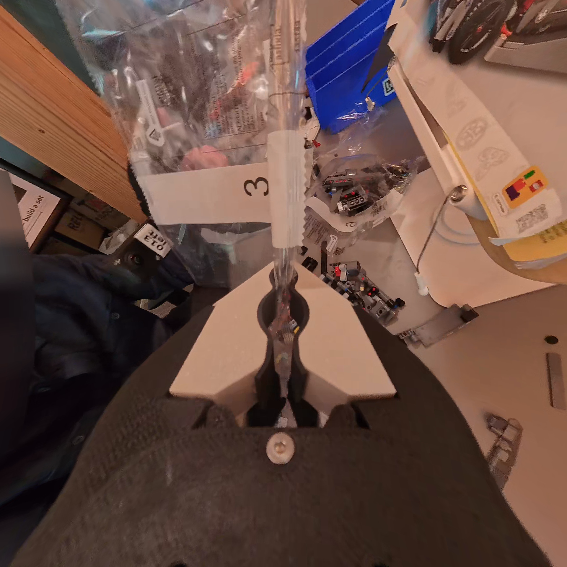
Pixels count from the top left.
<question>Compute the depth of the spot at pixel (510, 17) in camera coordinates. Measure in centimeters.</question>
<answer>13.6 centimeters</answer>
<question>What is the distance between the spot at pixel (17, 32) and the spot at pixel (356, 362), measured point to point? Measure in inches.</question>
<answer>37.1 inches</answer>
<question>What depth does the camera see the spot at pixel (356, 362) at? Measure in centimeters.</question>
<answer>7.2 centimeters</answer>
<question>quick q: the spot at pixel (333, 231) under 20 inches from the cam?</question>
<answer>Yes</answer>
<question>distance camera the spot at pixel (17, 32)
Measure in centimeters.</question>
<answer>51.9 centimeters</answer>
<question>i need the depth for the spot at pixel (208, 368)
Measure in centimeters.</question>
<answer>7.0 centimeters</answer>
